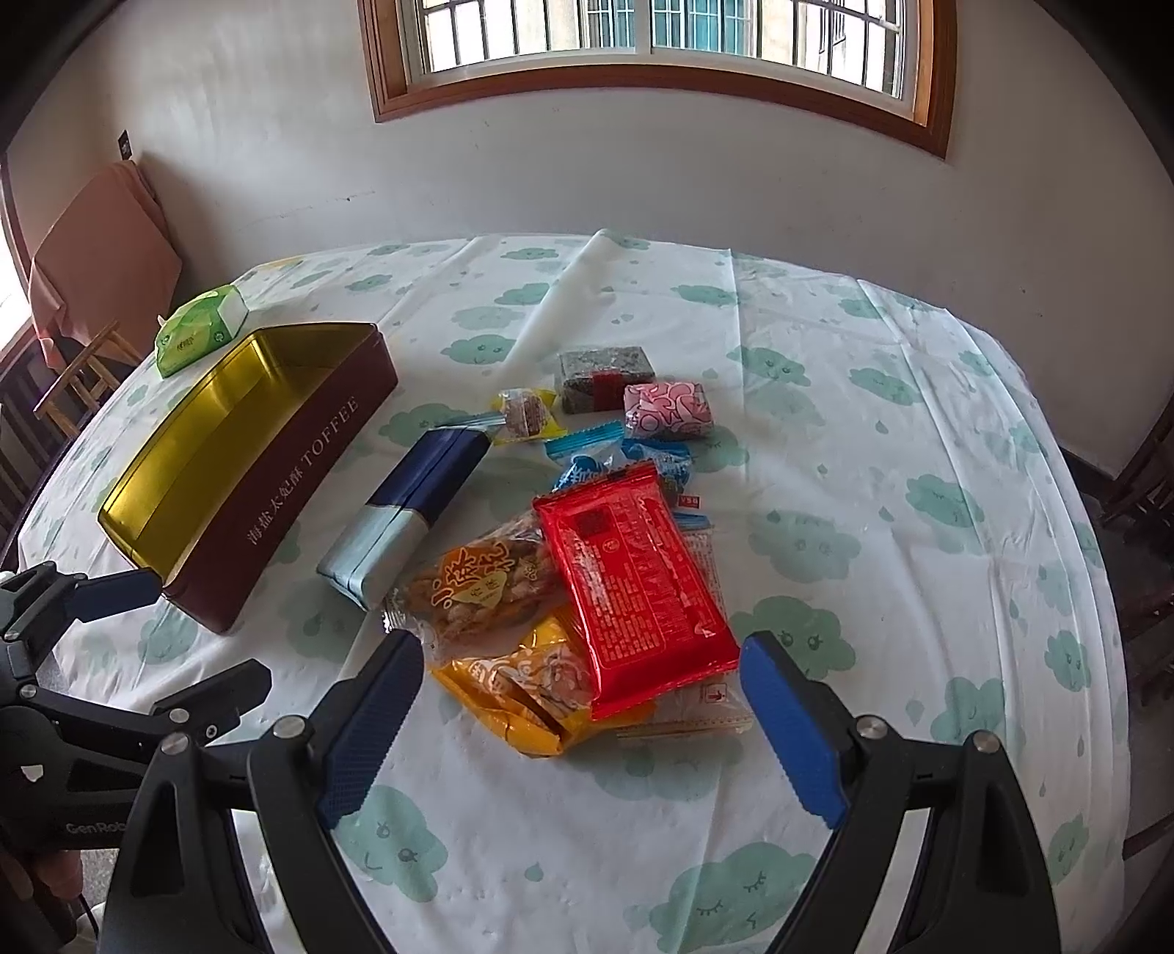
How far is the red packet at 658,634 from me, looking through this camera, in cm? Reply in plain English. The red packet at 658,634 has a depth from the camera of 16.0 cm.
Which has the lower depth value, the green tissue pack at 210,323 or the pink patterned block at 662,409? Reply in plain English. Weighing the green tissue pack at 210,323 against the pink patterned block at 662,409 for camera distance, the nearer is the pink patterned block.
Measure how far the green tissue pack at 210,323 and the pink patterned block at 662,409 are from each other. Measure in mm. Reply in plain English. The segment joining the green tissue pack at 210,323 and the pink patterned block at 662,409 has a length of 559 mm.
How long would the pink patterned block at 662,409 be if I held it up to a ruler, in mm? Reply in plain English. A ruler laid along the pink patterned block at 662,409 would read about 50 mm.
